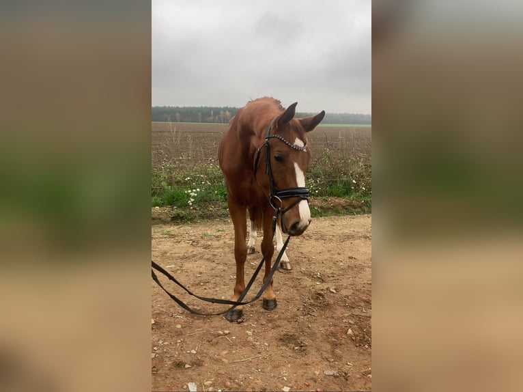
Input: Width of the horse located at (265, 181) please. A rough figure will do.
Output: About 2 feet.
Input: Camera-to-horse located at (265, 181) range? A rough figure will do.
Output: About 8 feet.
